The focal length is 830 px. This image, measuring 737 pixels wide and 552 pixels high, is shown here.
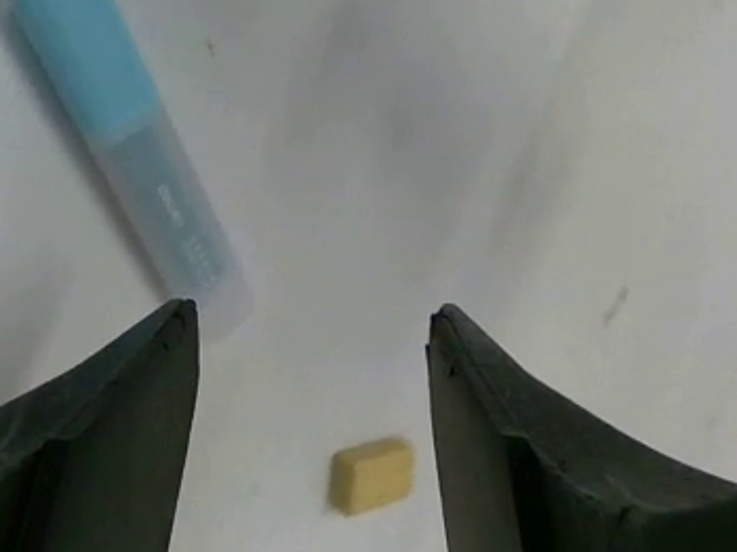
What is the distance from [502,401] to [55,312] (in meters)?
0.165

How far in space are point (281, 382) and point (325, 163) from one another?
77 millimetres

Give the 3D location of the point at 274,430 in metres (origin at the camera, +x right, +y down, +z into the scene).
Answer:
(-0.033, 0.054, 0.292)

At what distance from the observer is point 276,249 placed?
0.904 feet

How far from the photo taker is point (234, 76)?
25.0cm

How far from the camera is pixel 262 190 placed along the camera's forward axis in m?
0.266

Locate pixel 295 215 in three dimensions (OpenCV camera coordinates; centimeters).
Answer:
(-2.5, -2.0, 27.8)

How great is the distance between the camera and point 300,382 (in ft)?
0.968

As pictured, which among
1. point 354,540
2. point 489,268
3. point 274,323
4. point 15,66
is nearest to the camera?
point 15,66

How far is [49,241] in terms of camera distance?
222mm

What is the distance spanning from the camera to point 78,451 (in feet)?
0.280

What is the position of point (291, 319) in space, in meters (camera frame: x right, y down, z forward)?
(-0.027, 0.015, 0.287)

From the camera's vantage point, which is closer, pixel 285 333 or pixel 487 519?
pixel 487 519

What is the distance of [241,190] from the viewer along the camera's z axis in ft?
0.857

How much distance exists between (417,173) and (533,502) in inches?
9.82

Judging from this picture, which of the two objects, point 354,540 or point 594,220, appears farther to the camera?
point 594,220

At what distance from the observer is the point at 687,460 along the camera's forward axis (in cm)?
53.5

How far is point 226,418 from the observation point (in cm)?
27.7

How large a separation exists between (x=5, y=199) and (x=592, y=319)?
0.297 meters

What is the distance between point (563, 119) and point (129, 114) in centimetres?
21.8

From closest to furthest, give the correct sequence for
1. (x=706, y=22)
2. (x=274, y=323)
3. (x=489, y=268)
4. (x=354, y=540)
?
(x=274, y=323), (x=354, y=540), (x=489, y=268), (x=706, y=22)

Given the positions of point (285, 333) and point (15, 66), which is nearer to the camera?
point (15, 66)

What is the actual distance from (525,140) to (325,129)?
11.2cm
